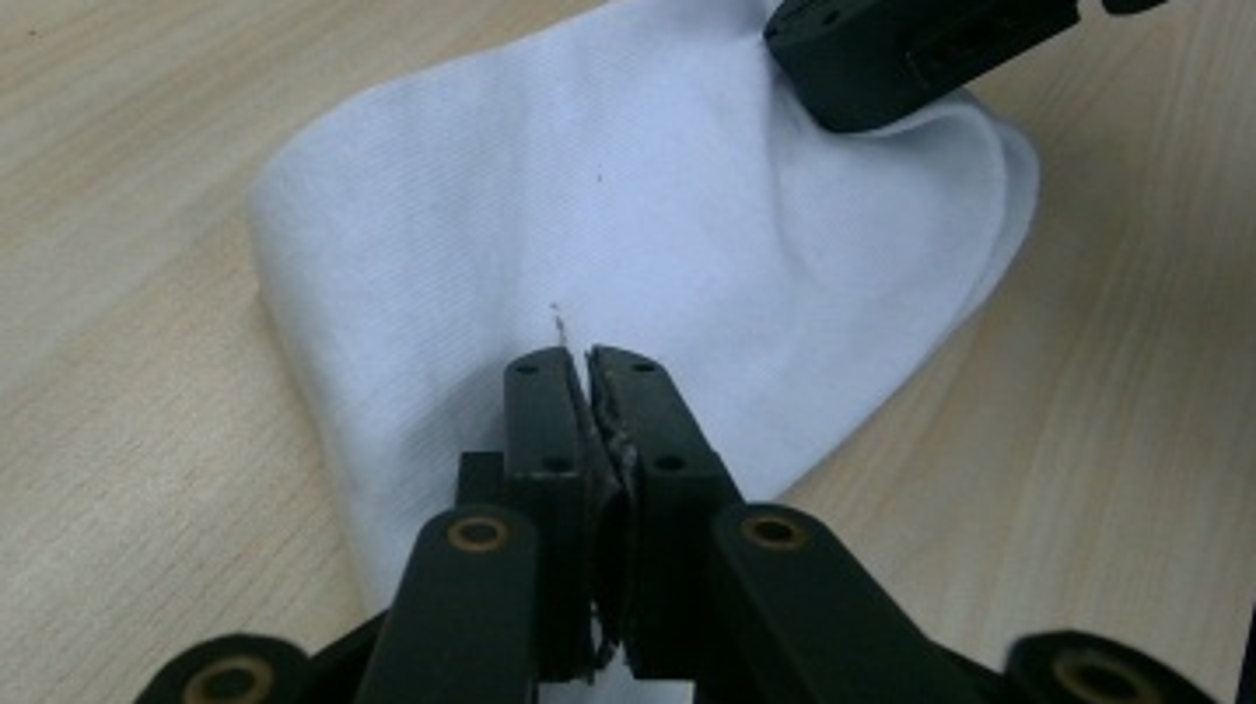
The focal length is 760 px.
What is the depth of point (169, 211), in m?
0.123
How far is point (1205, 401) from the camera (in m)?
0.172
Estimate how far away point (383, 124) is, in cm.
8.9
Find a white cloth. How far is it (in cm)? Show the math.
Pixel: (593, 180)
Edge pixels: (577, 18), (738, 485)
Apparent size = √((738 - 577)² + (485 - 18)²) = 494 px
Physical size ≈ 7.3 cm
Distance from the camera = focal length × physical size / apparent size = 760 × 7.3 / 494 = 11.2 cm
